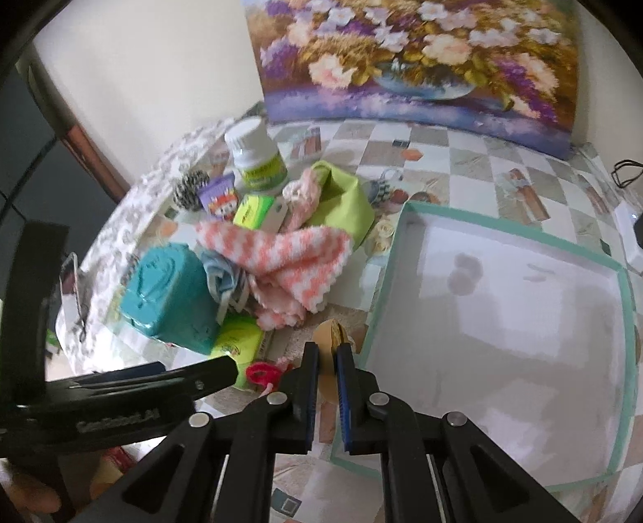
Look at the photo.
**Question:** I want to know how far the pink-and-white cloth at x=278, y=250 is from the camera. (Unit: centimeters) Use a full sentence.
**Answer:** From the viewpoint of this photo, the pink-and-white cloth at x=278, y=250 is 21.3 cm away.

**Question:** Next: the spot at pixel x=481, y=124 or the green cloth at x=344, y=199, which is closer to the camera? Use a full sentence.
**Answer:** Between the spot at pixel x=481, y=124 and the green cloth at x=344, y=199, the lens is nearest to the green cloth at x=344, y=199.

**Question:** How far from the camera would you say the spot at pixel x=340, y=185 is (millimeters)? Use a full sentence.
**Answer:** The spot at pixel x=340, y=185 lies at roughly 276 mm from the camera.

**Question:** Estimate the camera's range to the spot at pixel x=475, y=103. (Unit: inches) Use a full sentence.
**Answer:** From the viewpoint of this photo, the spot at pixel x=475, y=103 is 11.8 in away.

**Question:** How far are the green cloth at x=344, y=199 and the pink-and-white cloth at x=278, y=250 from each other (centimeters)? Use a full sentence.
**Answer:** The vector from the green cloth at x=344, y=199 to the pink-and-white cloth at x=278, y=250 has a length of 9.9 cm.

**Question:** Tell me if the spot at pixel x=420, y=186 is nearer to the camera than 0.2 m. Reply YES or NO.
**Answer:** NO

